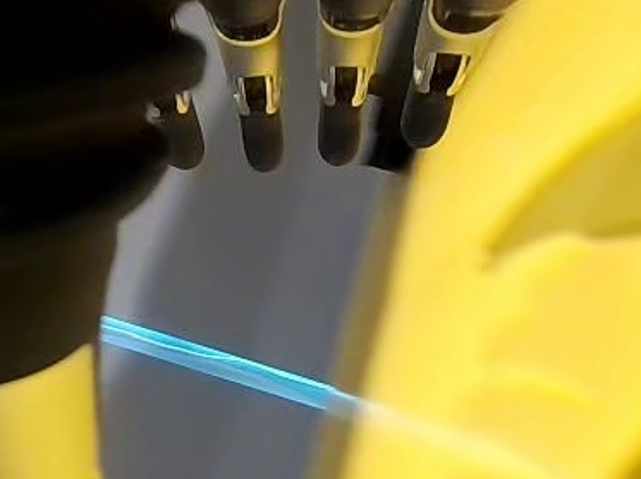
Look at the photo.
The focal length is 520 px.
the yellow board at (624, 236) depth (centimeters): 19
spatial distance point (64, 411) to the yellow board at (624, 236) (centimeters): 18
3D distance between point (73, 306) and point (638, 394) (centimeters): 16
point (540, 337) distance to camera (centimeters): 20
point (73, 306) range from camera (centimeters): 7
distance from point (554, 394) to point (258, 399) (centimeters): 61
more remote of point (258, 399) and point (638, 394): point (258, 399)
